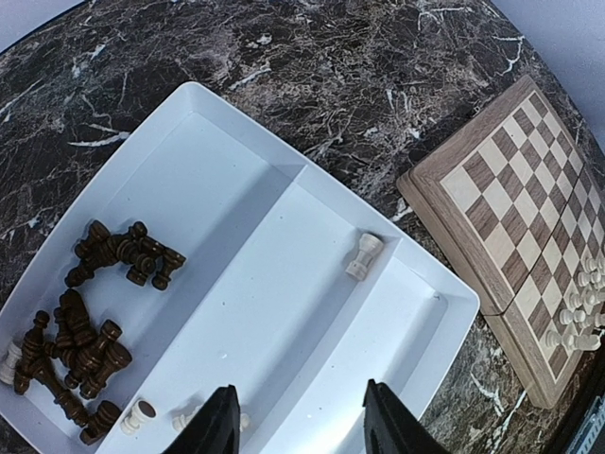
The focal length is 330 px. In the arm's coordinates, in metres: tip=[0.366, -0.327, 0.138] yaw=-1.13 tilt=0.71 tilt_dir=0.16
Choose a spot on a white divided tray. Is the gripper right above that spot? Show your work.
White divided tray: pixel (261, 314)
Spot straight below the gripper: (260, 354)
Error right in the image ~ 0.001 m
Error up in the image ~ 0.027 m
Image right, in the arm's axes = (cos(yaw), sin(yaw)) = (cos(-1.13), sin(-1.13)) = (0.427, -0.904)
Image up, in the arm's axes = (-sin(yaw), cos(yaw)) = (0.904, 0.427)
Move = error right * image right + error up * image up = 0.001 * (0.427, -0.904) + 0.027 * (0.904, 0.427) = (0.025, 0.011) m
Goal = tip + move = (0.366, -0.327) + (0.025, 0.011) = (0.391, -0.316) m
Distance to move = sqrt(0.025**2 + 0.011**2) = 0.027 m
Lined up (within 0.02 m)? 0.027 >= 0.02, so no
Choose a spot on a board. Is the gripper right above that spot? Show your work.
Board: pixel (505, 196)
Spot straight below the gripper: (260, 354)
Error right in the image ~ 0.216 m
Error up in the image ~ 0.119 m
Image right, in the arm's axes = (cos(yaw), sin(yaw)) = (cos(-1.13), sin(-1.13)) = (0.427, -0.904)
Image up, in the arm's axes = (-sin(yaw), cos(yaw)) = (0.904, 0.427)
Move = error right * image right + error up * image up = 0.216 * (0.427, -0.904) + 0.119 * (0.904, 0.427) = (0.200, -0.144) m
Goal = tip + move = (0.366, -0.327) + (0.200, -0.144) = (0.566, -0.471) m
Distance to move = sqrt(0.200**2 + (-0.144)**2) = 0.246 m
Lined up (within 0.02 m)? 0.246 >= 0.02, so no
